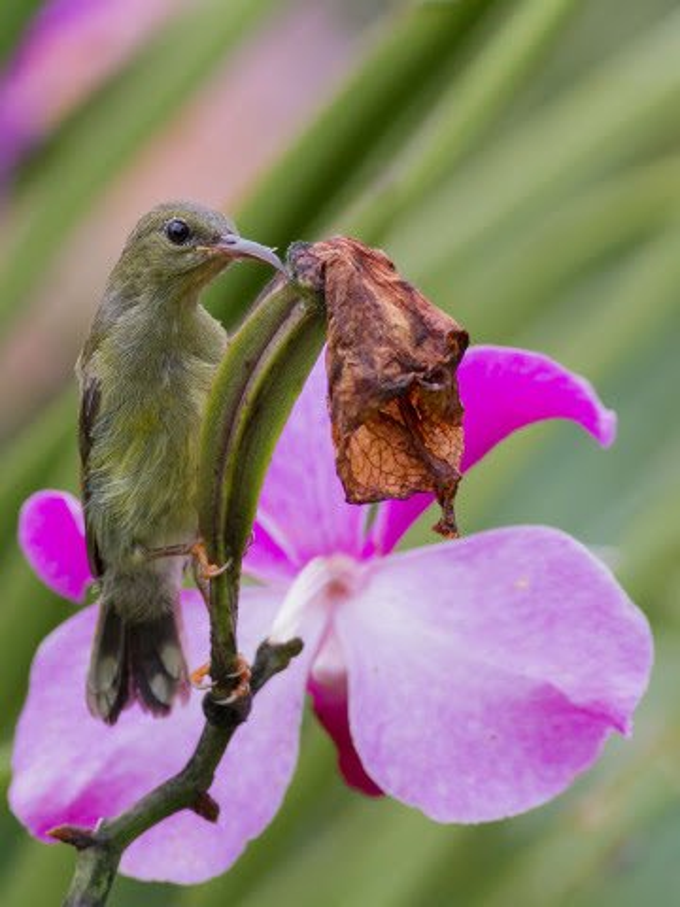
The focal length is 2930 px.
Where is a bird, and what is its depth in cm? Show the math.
Location: (148, 446)
Endpoints: (114, 722), (174, 205)
Span in pixels = √((174 - 114)² + (722 - 205)²) = 520 px
Actual span ≈ 8.6 cm
Distance from the camera = focal length × actual span / span in pixels = 2930 × 8.6 / 520 = 48.5 cm
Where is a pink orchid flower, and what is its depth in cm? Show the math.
Location: (373, 658)
Endpoints: (16, 760), (605, 573)
Span in pixels = √((605 - 16)² + (760 - 573)²) = 618 px
Actual span ≈ 10.0 cm
Distance from the camera = focal length × actual span / span in pixels = 2930 × 10.0 / 618 = 47.4 cm
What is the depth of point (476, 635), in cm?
47.0
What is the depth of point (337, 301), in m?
0.391
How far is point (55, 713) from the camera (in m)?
0.484
